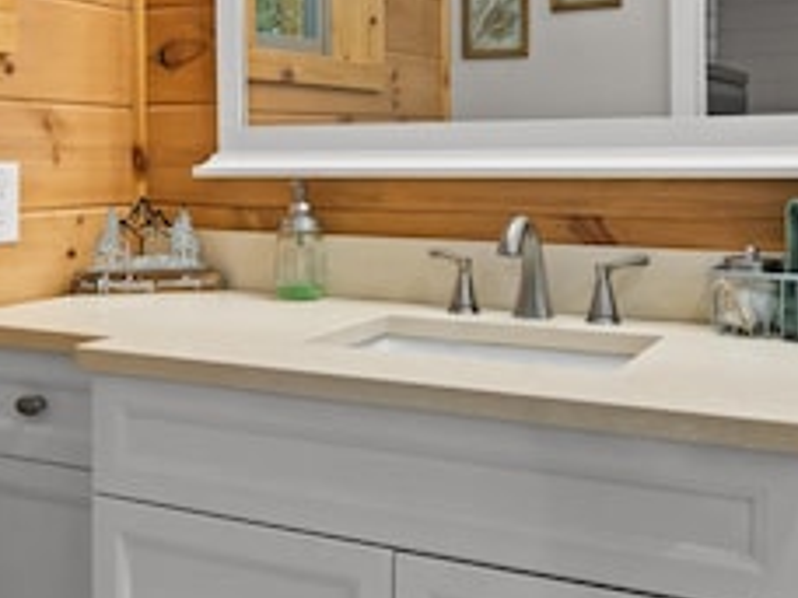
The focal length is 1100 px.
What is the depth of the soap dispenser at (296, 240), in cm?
177.1
